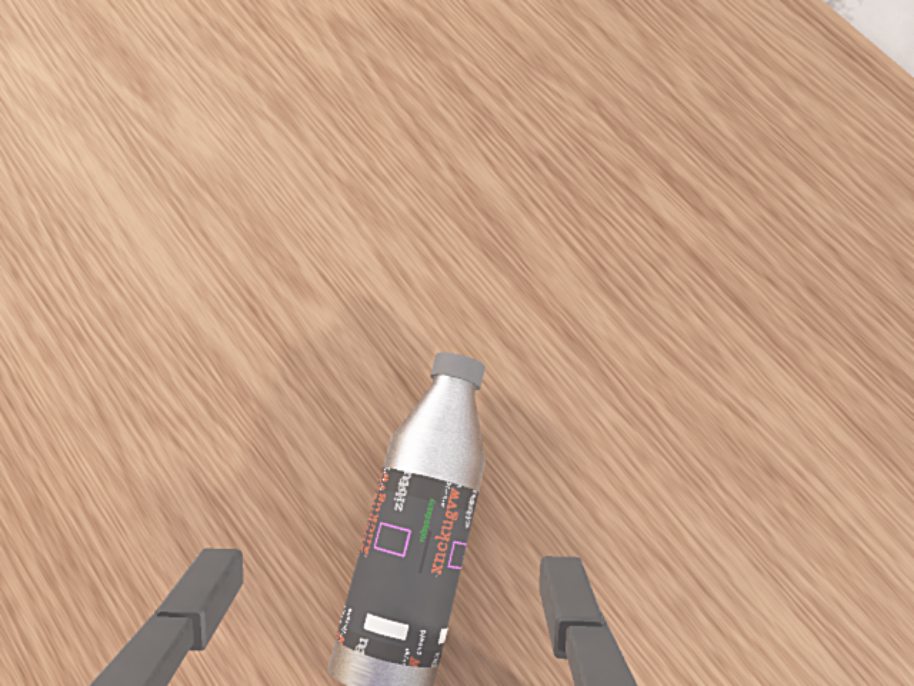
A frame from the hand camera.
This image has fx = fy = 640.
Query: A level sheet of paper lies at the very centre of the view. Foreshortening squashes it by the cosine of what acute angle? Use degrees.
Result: 16
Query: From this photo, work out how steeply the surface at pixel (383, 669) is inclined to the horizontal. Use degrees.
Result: 4
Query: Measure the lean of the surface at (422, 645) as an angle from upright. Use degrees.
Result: 51
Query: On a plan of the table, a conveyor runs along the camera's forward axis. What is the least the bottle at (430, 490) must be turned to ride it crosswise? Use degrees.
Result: 76
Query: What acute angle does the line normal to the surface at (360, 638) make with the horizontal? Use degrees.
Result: 62
